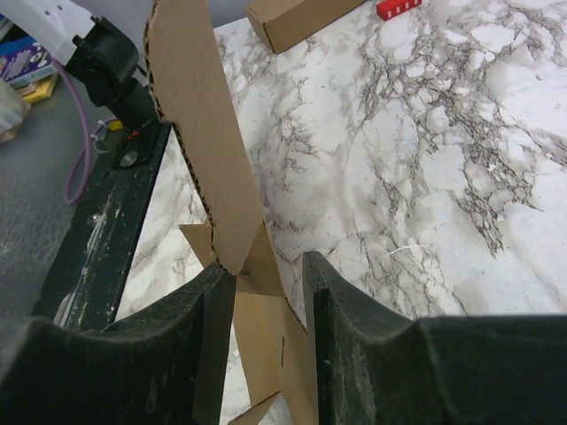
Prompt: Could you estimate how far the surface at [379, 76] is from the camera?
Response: 44.5 cm.

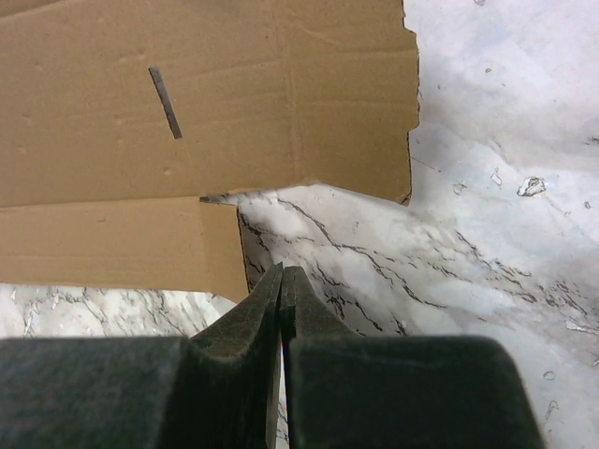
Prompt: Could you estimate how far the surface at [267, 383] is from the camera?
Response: 6.7 cm.

